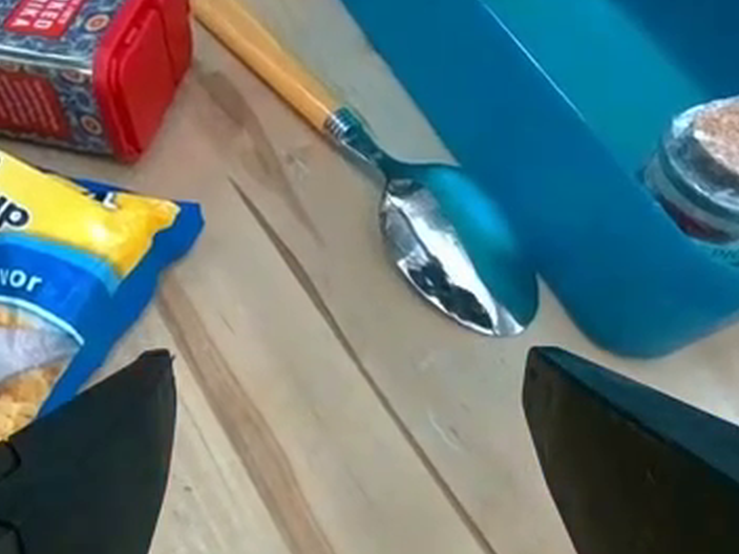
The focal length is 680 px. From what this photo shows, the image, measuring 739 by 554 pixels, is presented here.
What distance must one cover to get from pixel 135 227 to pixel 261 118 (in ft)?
0.265

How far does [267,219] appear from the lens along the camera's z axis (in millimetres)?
232

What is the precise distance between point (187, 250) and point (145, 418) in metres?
0.140

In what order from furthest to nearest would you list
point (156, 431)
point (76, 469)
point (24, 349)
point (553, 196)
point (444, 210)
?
point (444, 210) → point (553, 196) → point (24, 349) → point (156, 431) → point (76, 469)

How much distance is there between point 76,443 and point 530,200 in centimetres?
16.8

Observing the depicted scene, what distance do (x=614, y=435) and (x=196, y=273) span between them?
0.160 metres

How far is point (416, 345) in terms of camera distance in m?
0.214

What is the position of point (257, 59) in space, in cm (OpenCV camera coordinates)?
(-4.4, -8.4, 26.2)

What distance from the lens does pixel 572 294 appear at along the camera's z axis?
0.217 m

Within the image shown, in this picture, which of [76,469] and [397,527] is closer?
[76,469]

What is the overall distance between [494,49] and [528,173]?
0.037m

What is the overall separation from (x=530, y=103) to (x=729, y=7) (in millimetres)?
175

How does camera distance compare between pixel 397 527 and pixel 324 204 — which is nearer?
pixel 397 527

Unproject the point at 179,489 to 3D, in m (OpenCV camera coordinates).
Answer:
(-0.052, 0.059, 0.184)

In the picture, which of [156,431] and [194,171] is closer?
[156,431]

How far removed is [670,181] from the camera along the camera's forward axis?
7.55 inches

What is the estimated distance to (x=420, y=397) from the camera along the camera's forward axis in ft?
0.672

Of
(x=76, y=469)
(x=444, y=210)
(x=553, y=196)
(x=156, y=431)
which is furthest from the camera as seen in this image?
(x=444, y=210)

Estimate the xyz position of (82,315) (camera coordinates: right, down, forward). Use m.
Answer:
(-0.078, 0.011, 0.180)

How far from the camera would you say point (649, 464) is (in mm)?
80

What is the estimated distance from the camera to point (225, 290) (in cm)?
21.7

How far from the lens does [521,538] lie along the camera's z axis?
0.615ft

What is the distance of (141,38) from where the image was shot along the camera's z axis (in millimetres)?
214
